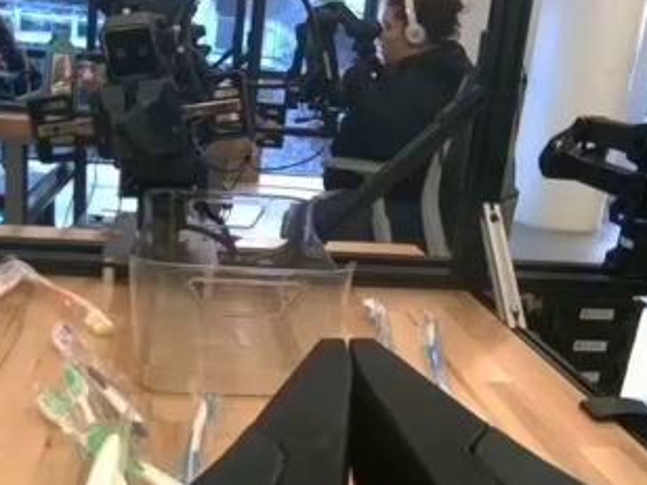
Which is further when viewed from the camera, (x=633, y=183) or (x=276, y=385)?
(x=633, y=183)

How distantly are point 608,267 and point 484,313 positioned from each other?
0.795ft

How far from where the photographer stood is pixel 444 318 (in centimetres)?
72.5

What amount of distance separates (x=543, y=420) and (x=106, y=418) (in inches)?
12.93

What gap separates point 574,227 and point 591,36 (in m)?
1.227

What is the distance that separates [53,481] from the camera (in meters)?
0.394

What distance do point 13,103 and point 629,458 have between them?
2.017 meters

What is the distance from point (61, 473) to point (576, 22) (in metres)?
4.628

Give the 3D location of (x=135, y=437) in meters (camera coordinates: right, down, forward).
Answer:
(-0.124, 0.128, 0.443)

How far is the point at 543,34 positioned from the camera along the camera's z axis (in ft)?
14.484

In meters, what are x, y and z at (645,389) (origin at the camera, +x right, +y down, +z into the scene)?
(1.196, 0.547, 2.578)

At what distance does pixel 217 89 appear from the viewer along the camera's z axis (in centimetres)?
58.6

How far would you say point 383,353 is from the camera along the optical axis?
0.098 meters

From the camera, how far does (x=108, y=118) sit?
54.1 centimetres

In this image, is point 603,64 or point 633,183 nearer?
point 633,183

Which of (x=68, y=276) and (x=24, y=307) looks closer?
(x=24, y=307)

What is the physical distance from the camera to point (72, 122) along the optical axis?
56.4 cm

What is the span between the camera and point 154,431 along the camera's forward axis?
457 mm

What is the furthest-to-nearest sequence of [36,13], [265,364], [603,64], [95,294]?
[603,64]
[36,13]
[95,294]
[265,364]

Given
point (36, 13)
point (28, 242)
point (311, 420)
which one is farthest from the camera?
point (36, 13)

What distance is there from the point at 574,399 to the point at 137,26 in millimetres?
479

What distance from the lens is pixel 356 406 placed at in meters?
0.086

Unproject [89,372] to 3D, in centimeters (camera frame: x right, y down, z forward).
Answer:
(-18.0, 10.0, 51.5)
